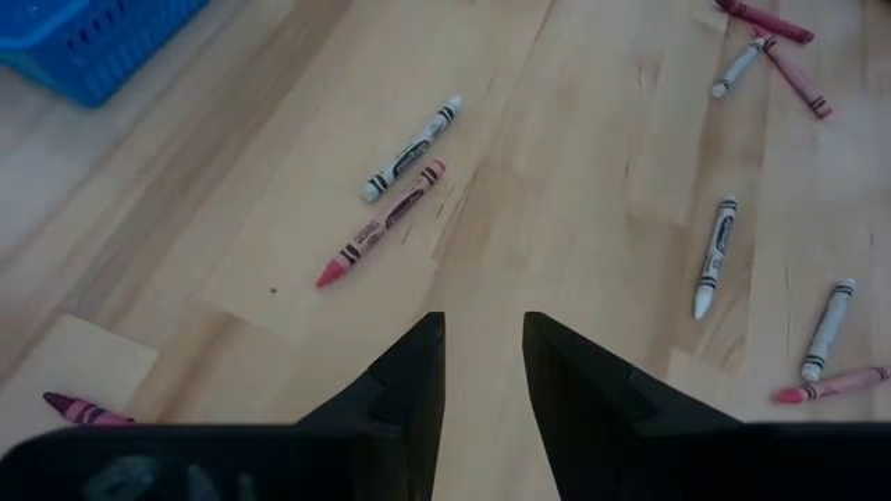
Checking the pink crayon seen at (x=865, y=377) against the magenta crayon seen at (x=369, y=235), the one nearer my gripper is the magenta crayon.
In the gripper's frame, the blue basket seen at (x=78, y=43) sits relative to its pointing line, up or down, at 74 mm up.
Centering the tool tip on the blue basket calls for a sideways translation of 159 mm to the left.
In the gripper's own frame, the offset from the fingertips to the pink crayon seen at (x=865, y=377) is 246 mm to the right, 110 mm down and 137 mm forward.
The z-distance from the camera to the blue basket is 179 mm.
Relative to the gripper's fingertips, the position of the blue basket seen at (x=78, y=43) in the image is higher.
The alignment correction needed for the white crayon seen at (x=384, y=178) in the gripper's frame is 44 mm to the left and 12 mm up.
